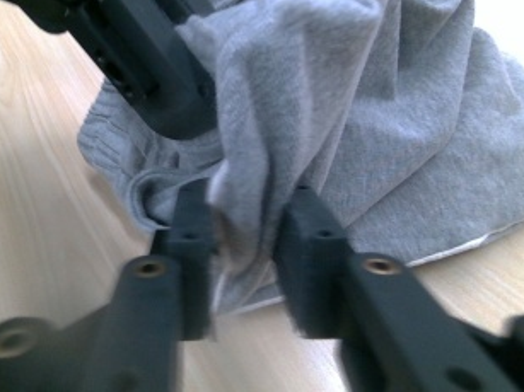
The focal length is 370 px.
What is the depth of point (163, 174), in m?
0.165
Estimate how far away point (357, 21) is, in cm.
8.1
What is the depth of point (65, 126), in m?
0.250
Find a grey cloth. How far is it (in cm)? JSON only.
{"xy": [379, 108], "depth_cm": 14.4}
